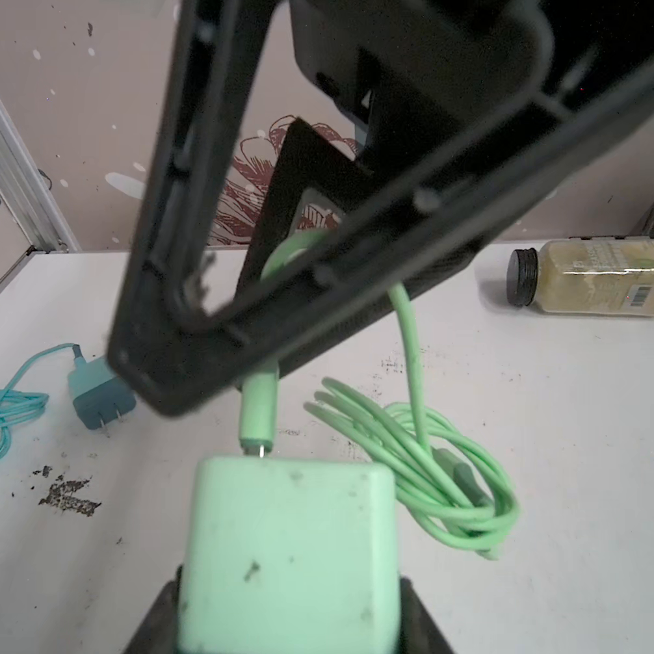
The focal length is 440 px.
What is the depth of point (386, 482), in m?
0.085
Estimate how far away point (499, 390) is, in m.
0.316
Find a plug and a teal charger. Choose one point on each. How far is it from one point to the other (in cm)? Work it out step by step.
Plug: pixel (287, 562), depth: about 7.9 cm
Teal charger: pixel (94, 400), depth: about 33.7 cm
Offset across the image: about 14.6 cm
Depth offset = 33.7 - 7.9 = 25.8 cm
Straight-line distance = sqrt(offset across the image^2 + depth offset^2) = sqrt(14.6^2 + 25.8^2) = 29.6 cm
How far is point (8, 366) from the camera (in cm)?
41.7
